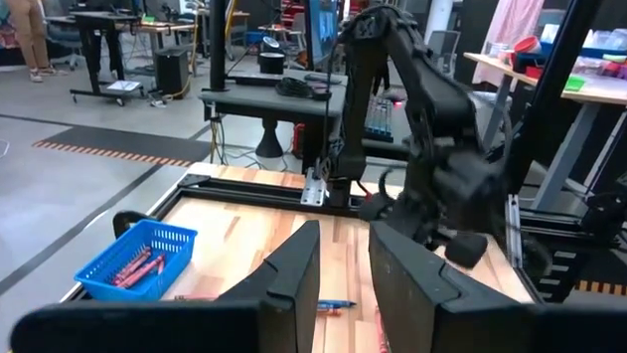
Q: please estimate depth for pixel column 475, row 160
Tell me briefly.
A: About 0.36 m.
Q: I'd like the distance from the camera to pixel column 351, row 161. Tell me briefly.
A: 0.67 m.
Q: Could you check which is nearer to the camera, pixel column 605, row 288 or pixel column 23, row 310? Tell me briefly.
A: Should be pixel column 23, row 310.
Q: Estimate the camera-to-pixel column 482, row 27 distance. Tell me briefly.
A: Looks like 4.47 m.
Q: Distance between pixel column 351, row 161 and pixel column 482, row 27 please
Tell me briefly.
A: Just about 4.90 m.
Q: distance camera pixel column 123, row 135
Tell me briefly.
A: The depth is 3.12 m.
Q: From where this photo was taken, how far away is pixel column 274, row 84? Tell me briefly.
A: Estimated at 1.17 m.
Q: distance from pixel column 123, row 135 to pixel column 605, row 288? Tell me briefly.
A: Looks like 3.89 m.
